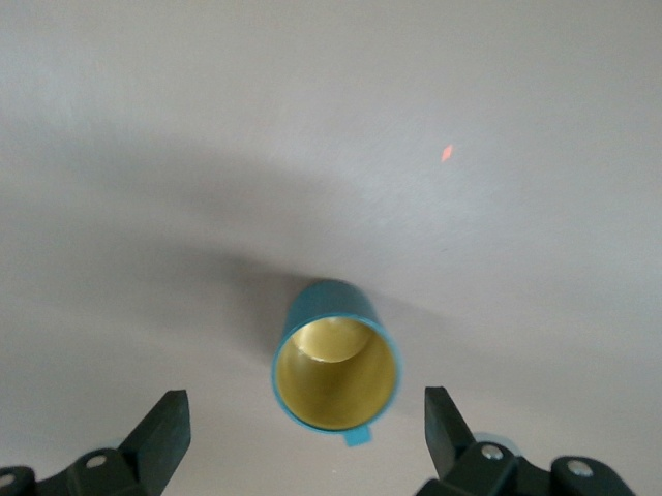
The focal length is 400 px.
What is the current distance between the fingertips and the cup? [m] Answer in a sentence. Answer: That's about 0.180m.
